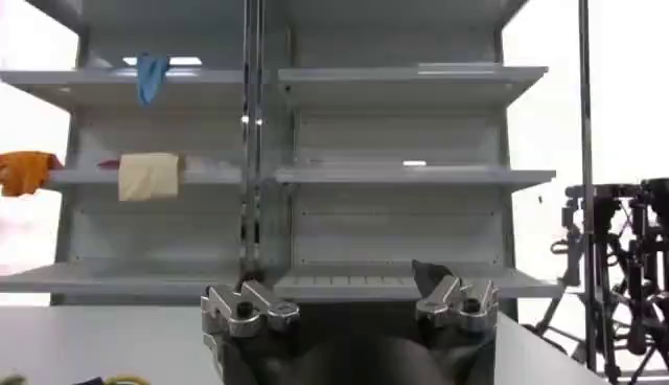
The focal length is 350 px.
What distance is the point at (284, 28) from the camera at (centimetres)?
About 136.3 centimetres.
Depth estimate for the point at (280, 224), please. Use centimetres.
About 126.6 centimetres.
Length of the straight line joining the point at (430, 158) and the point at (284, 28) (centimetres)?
About 79.5 centimetres.
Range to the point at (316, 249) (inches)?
About 57.9 inches.
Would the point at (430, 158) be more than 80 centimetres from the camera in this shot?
Yes.
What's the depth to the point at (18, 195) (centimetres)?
About 111.7 centimetres.
